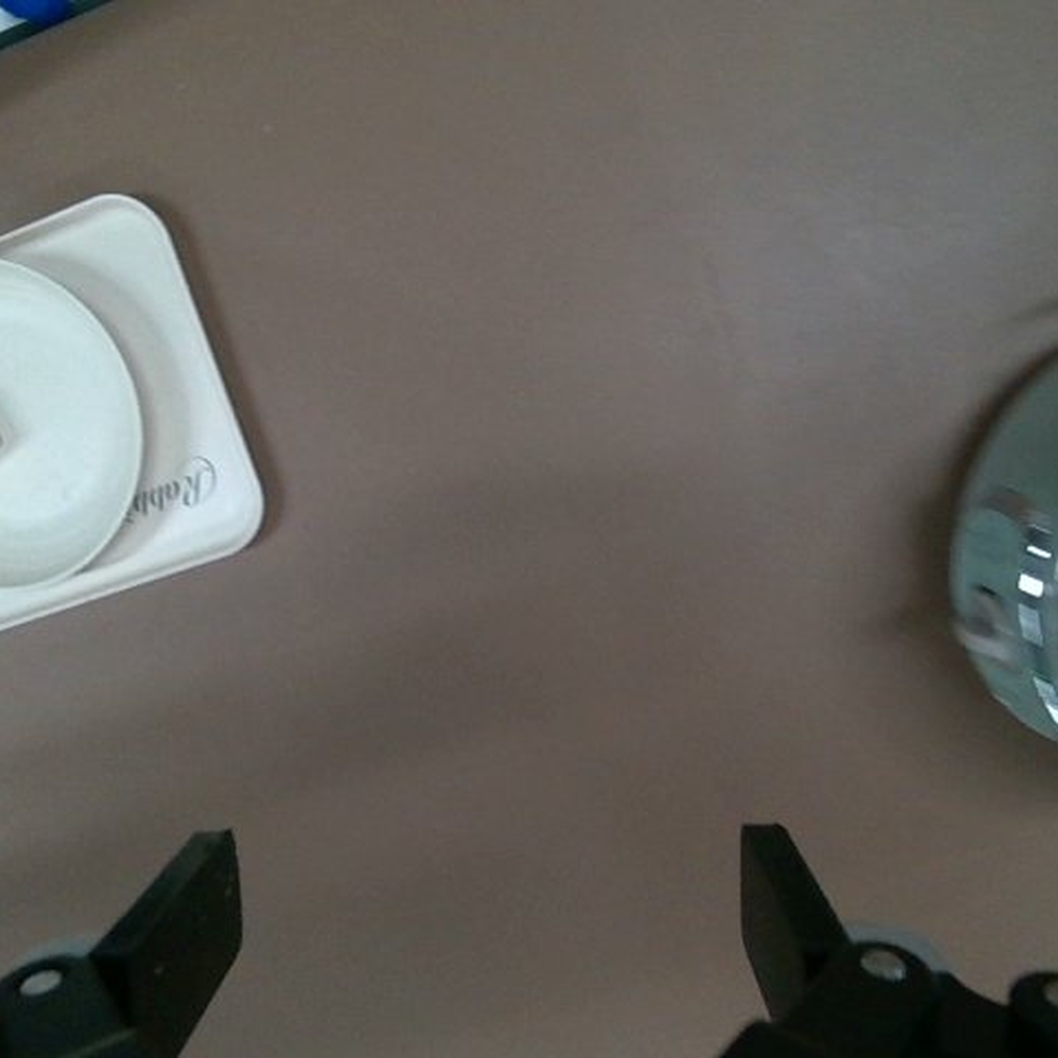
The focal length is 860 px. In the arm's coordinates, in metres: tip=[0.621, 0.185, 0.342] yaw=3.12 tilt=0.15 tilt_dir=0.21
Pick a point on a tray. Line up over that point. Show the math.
Tray: pixel (190, 497)
Where the gripper would land: (606, 548)
Gap right in the image ≈ -0.253 m
Gap up in the image ≈ 0.031 m
Image right, in the arm's axes = (cos(yaw), sin(yaw)) = (cos(3.12), sin(3.12)) = (-1.000, 0.022)
Image up, in the arm's axes = (-sin(yaw), cos(yaw)) = (-0.022, -1.000)
Move = gap right · image right + gap up · image up = -0.253 · (-1.000, 0.022) + 0.031 · (-0.022, -1.000) = (0.252, -0.037) m
Goal = tip + move = (0.621, 0.185) + (0.252, -0.037) = (0.873, 0.148) m
Length of the move = √(0.252² + (-0.037)²) = 0.255 m
Lined up before the move (within 0.02 m)? 0.255 ≥ 0.02, so no
